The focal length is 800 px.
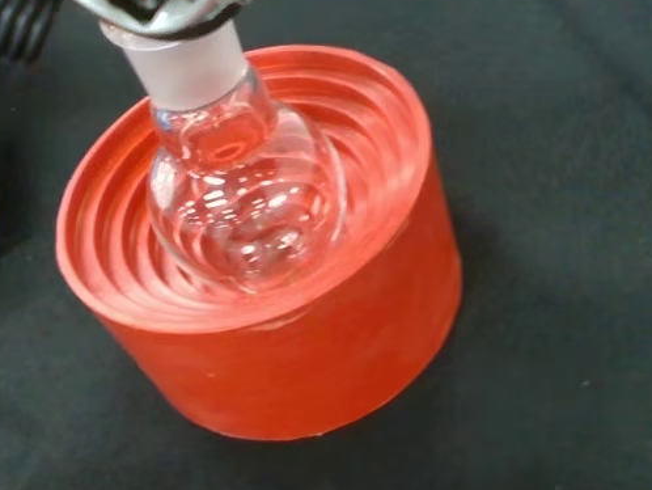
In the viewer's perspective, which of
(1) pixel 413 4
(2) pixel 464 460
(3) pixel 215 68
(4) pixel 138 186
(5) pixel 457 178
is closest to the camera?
(3) pixel 215 68

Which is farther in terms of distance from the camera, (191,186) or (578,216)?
(578,216)

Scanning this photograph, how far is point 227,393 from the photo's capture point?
182mm

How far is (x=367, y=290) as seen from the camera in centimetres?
16.8

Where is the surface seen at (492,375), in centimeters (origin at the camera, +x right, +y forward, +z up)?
(4.0, 19.5, -3.2)

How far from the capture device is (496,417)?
0.617 ft

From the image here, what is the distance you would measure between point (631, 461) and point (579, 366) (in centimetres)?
2.5

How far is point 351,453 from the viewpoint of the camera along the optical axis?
0.191 metres

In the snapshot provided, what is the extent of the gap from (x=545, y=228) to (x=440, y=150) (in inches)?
1.79

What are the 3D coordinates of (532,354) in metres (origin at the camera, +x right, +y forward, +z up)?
(0.050, 0.196, -0.027)

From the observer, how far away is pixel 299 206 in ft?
0.614

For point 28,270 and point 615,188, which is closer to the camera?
point 615,188

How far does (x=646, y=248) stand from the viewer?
8.16 inches

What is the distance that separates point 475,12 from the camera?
11.39 inches

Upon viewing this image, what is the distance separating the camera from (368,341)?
178 millimetres

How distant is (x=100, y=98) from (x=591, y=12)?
0.607ft

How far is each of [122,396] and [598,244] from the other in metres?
0.134
